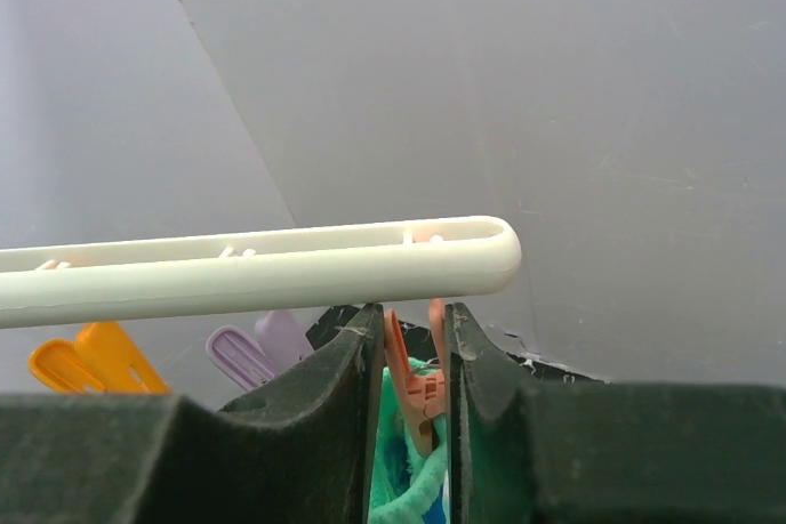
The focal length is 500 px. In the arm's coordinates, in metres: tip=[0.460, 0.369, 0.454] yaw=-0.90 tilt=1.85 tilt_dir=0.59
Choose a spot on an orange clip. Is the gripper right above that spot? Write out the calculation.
Orange clip: at (419, 389)
Spot straight below the gripper: (413, 313)
Error right in the picture ≈ -0.008 m
Error up in the picture ≈ -0.001 m
Picture right, in the arm's axes = (cos(yaw), sin(yaw)) = (cos(-0.90), sin(-0.90)) = (0.622, -0.783)
Picture up, in the arm's axes = (-sin(yaw), cos(yaw)) = (0.783, 0.622)
Move = error right · picture right + error up · picture up = -0.008 · (0.622, -0.783) + (-0.001) · (0.783, 0.622) = (-0.006, 0.006) m
New position = tip + move = (0.460, 0.369) + (-0.006, 0.006) = (0.454, 0.375) m
Length of the move = √((-0.006)² + 0.006²) = 0.008 m
Lined up (within 0.02 m)? 0.008 < 0.02, so yes
